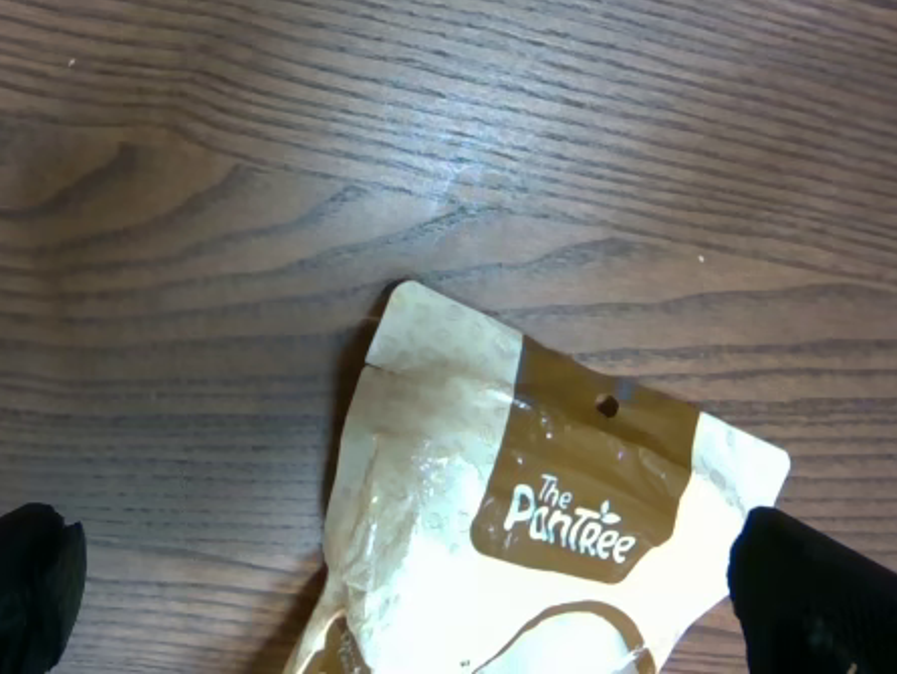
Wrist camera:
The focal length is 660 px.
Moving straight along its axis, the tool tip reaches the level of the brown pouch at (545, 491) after 7.7 cm.
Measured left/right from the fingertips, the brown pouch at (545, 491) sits 4.8 cm to the right.
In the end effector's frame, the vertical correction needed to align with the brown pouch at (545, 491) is 5.8 cm down.
